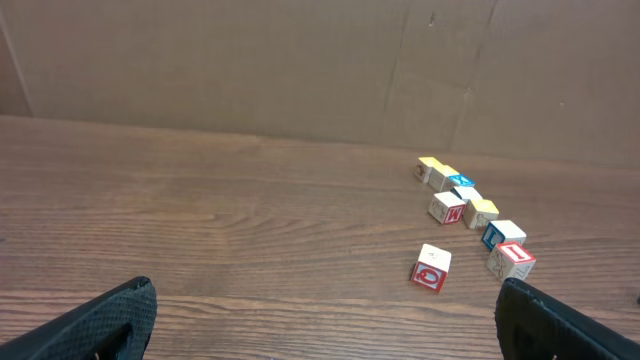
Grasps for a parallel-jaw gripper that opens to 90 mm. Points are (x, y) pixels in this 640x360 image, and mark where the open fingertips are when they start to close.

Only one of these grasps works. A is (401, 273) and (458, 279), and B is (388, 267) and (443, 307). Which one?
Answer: A

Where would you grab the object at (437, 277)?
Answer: [[405, 263], [454, 282]]

